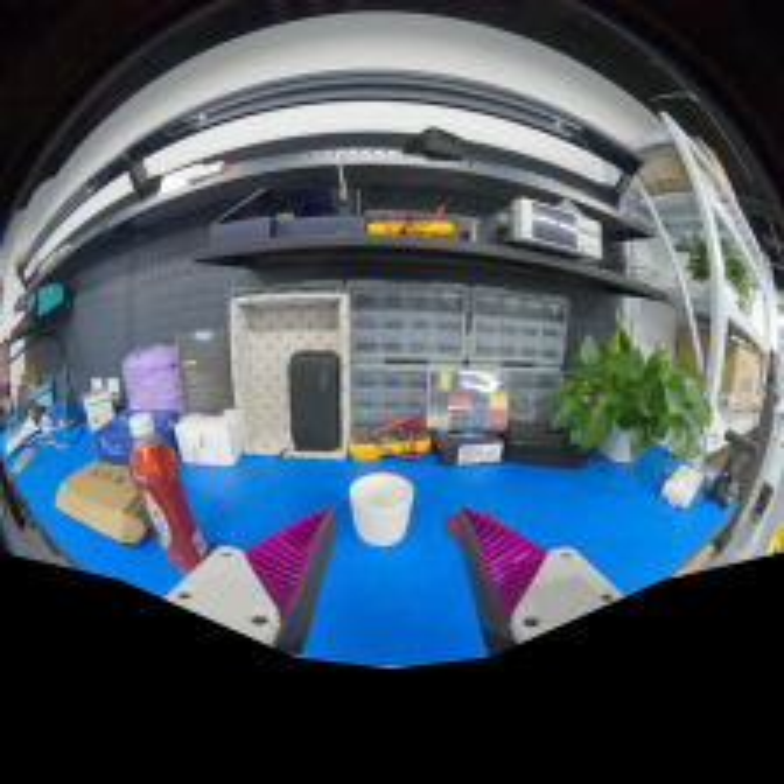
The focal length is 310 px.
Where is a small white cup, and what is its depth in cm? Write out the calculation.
Position in the image: (386, 491)
Edges: (351, 509), (411, 509)
Apparent size = 411 - 351 = 60 px
Actual size ≈ 7.7 cm
Distance = focal length * actual size / apparent size = 310 * 7.7 / 60 = 39.8 cm
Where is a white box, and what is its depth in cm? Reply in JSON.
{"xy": [201, 439], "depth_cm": 55.9}
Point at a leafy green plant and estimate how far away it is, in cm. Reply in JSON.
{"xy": [652, 397], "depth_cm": 43.5}
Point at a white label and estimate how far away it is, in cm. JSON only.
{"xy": [470, 453], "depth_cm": 63.2}
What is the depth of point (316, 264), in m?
0.772
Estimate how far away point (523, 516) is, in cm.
45.5
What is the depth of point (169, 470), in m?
0.265
